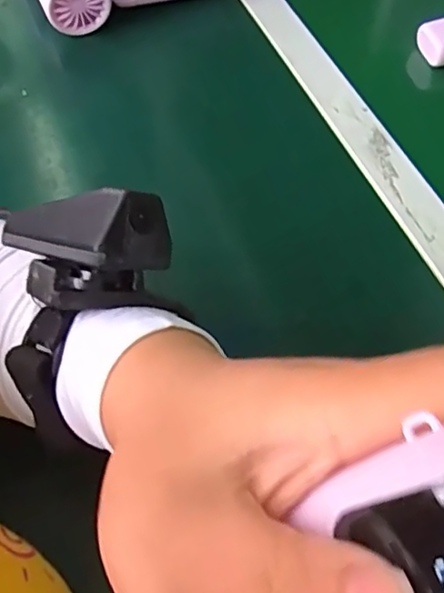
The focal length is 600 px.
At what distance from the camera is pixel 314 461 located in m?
0.133

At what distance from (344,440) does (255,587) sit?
0.033m

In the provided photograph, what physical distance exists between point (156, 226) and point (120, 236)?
0.015 metres

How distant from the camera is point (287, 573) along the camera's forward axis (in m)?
0.115

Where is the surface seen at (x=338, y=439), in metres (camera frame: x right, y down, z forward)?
(0.025, 0.030, 0.129)

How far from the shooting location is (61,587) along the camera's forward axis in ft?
0.799

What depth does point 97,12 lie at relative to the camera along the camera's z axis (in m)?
0.495

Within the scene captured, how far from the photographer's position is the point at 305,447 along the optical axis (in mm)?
133

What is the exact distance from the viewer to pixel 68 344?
219 mm

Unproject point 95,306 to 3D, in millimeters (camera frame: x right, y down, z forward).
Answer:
(-46, 3, 221)

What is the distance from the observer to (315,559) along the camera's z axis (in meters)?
0.116

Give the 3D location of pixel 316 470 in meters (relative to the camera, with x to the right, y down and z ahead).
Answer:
(0.021, 0.037, 0.134)

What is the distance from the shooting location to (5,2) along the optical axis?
1.759ft

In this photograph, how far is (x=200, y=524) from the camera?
12.8cm
